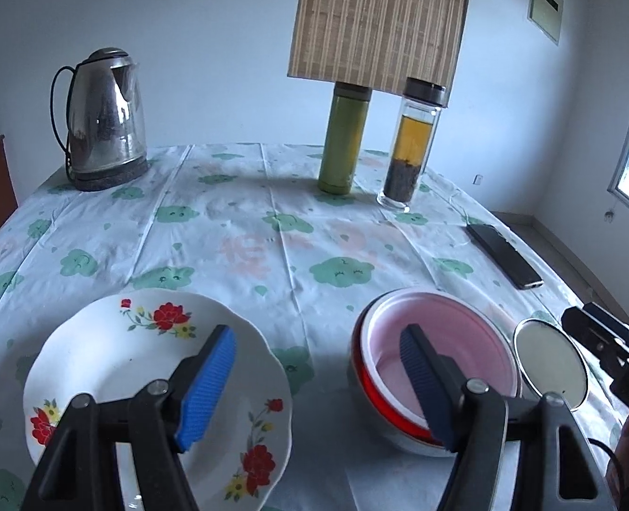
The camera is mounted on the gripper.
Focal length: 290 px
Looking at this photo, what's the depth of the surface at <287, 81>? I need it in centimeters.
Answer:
147.1 centimeters
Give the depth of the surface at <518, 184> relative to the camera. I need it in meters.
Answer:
2.325 meters
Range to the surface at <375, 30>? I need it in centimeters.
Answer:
137.2 centimeters
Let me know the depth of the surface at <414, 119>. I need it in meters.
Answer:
0.382 meters
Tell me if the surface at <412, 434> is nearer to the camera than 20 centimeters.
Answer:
yes
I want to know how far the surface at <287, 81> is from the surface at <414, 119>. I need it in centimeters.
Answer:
139.4 centimeters
